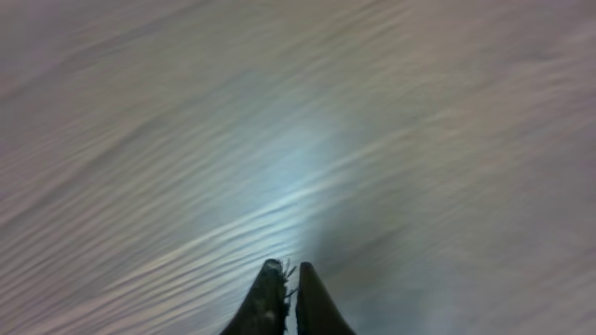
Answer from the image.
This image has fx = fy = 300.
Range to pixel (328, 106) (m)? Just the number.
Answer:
0.274
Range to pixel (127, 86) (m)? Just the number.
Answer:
0.289
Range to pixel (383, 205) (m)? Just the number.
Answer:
0.256
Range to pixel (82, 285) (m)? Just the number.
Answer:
0.259
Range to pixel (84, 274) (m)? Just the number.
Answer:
0.260
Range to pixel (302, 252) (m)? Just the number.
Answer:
0.253
